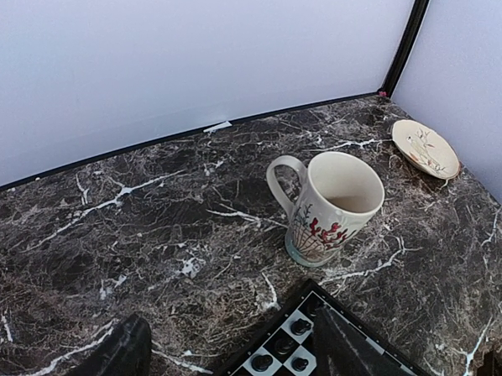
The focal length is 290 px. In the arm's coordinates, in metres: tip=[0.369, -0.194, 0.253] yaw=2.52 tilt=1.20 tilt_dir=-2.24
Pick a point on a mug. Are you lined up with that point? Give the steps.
Mug: at (342, 193)
Where the gripper would land if lowered straight down: below the image
Gap right in the image ~ 0.157 m
Gap up in the image ~ 0.195 m
Image right, in the arm's axes = (cos(yaw), sin(yaw)) = (cos(2.52), sin(2.52)) = (-0.813, 0.582)
Image up, in the arm's axes = (-sin(yaw), cos(yaw)) = (-0.582, -0.813)
Move = gap right * image right + gap up * image up = 0.157 * (-0.813, 0.582) + 0.195 * (-0.582, -0.813) = (-0.241, -0.067) m
New position = tip + move = (0.369, -0.194) + (-0.241, -0.067) = (0.128, -0.261) m
Length of the move = sqrt((-0.241)**2 + (-0.067)**2) = 0.250 m
Lined up (within 0.02 m)? 0.250 >= 0.02, so no
